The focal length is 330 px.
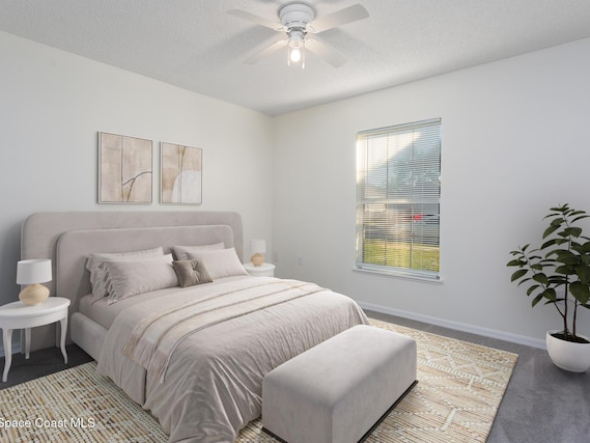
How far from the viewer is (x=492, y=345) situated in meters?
3.20

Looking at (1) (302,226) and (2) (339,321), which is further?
(1) (302,226)

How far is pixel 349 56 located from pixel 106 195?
2.82 m

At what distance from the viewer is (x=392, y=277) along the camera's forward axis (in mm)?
4117

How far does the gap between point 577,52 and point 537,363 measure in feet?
8.91

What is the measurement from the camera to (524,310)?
3.26m

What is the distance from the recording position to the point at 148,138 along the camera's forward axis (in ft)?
12.2

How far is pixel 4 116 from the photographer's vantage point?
108 inches

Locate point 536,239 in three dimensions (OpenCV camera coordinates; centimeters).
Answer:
(228, 17, 319)

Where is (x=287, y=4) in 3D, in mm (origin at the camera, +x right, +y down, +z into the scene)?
(-54, -1546, 2357)

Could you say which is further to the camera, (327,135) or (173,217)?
(327,135)

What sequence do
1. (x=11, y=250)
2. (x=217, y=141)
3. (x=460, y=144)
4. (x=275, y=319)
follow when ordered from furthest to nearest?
(x=217, y=141)
(x=460, y=144)
(x=11, y=250)
(x=275, y=319)

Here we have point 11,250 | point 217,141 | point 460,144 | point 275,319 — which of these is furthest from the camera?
point 217,141

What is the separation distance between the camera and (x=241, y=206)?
484cm

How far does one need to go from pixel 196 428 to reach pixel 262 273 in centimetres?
261

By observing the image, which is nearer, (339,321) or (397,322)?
(339,321)

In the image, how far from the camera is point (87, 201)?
3.27m

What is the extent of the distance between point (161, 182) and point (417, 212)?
10.0ft

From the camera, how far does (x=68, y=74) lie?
3.09 meters

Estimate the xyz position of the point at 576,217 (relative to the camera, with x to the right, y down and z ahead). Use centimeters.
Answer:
(249, -4, 300)

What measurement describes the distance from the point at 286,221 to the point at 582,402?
3740 millimetres

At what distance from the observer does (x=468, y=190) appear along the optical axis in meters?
3.55

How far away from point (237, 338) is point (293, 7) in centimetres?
229
